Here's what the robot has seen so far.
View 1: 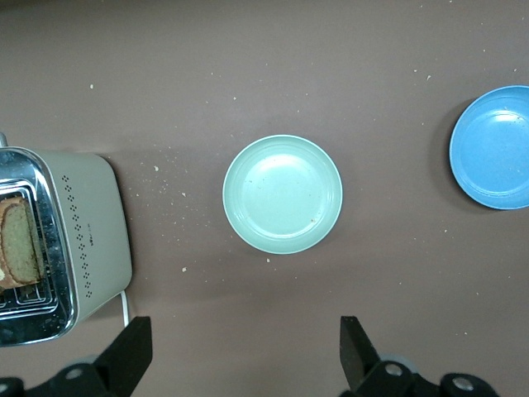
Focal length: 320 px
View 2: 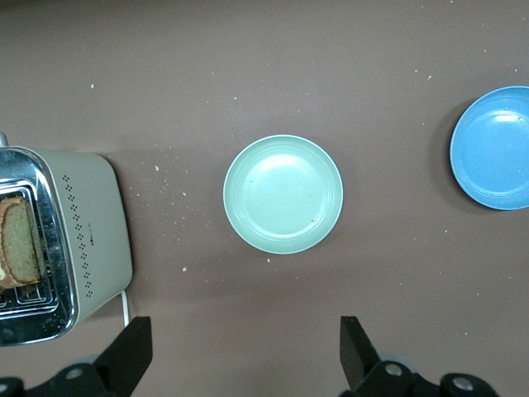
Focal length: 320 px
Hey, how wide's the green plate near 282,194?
approximately 7.8in
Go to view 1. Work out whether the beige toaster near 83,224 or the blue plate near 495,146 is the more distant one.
the blue plate
